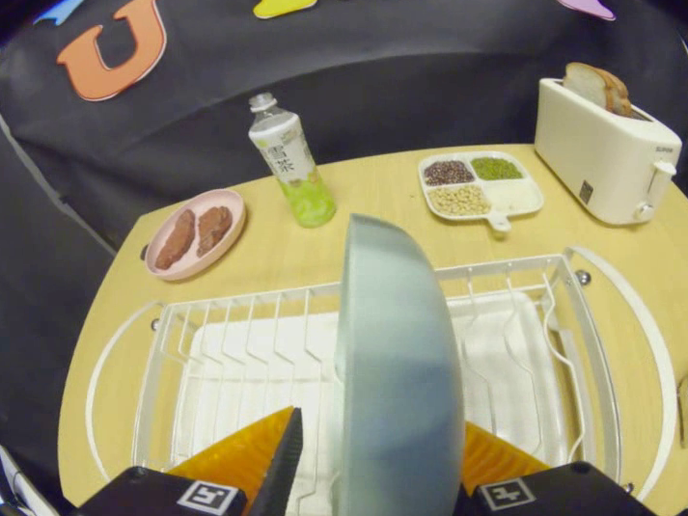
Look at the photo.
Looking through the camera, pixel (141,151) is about 53.1cm away.
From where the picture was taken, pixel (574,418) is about 18.4cm away.
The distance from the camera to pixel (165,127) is 49.8cm.
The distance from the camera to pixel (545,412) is 19.6cm.
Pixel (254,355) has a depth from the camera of 31.3cm.
